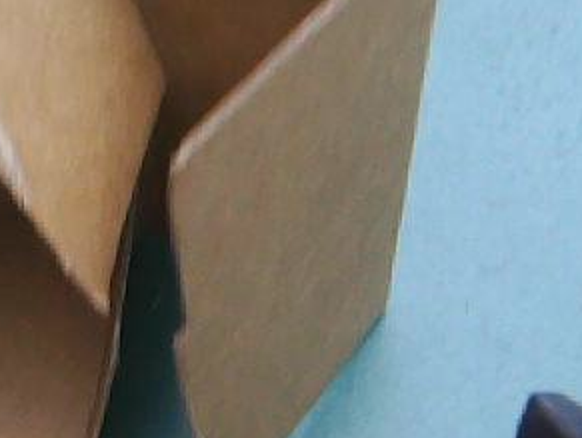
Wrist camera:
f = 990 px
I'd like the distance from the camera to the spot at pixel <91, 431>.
Approx. 346 millimetres
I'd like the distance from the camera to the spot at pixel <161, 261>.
Approx. 383 millimetres
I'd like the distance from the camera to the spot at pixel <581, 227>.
Approx. 389 millimetres
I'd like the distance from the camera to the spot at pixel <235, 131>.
Approx. 193 millimetres
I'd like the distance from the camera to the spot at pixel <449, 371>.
Approx. 365 millimetres
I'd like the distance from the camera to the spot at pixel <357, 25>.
Approx. 217 millimetres
